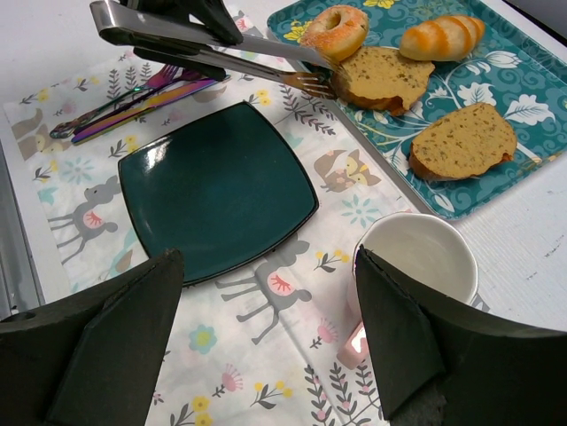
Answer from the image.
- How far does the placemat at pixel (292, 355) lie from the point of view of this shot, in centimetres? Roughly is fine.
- about 32 cm
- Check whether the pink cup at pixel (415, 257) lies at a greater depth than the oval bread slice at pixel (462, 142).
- nope
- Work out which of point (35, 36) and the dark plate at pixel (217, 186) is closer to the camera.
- the dark plate at pixel (217, 186)
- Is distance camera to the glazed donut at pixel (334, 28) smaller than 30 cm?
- nope
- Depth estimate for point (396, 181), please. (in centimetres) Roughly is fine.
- about 38 cm
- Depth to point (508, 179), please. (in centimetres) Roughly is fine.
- about 38 cm
